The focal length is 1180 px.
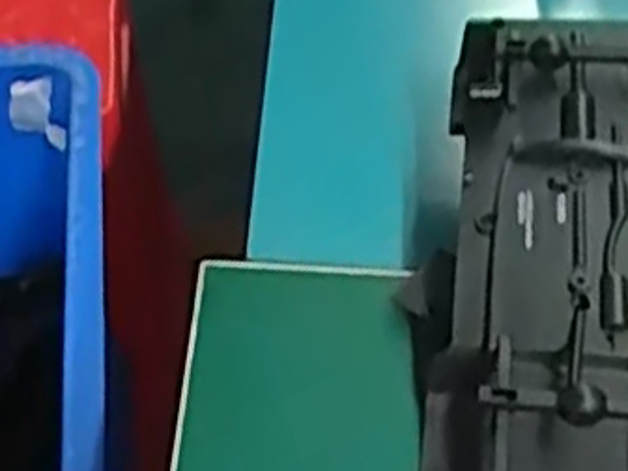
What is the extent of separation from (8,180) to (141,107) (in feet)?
0.917

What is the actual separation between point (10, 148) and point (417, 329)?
1.463ft

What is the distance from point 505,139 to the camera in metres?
0.366

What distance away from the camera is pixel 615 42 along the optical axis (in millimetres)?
390

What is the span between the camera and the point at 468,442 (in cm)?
31.3

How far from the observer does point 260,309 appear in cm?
35.9

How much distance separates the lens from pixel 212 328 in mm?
359

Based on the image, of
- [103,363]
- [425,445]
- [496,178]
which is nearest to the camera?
[425,445]

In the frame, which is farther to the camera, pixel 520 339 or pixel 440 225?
pixel 440 225

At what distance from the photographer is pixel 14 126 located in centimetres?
72.0

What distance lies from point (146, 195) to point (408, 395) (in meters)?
0.655

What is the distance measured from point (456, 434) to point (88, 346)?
0.897 feet

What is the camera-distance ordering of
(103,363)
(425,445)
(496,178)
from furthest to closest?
(103,363) → (496,178) → (425,445)

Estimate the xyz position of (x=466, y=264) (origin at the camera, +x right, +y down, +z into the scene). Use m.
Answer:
(0.044, 0.008, 0.344)

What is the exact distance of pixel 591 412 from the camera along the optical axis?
0.298 meters

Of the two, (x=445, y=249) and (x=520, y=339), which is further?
(x=445, y=249)

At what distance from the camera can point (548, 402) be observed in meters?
0.304

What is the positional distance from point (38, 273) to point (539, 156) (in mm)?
485

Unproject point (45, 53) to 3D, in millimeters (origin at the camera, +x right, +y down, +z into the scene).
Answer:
(-163, -111, 712)

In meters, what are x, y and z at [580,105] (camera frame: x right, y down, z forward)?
(0.083, -0.041, 0.376)

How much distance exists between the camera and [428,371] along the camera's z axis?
330mm

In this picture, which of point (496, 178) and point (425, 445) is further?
point (496, 178)
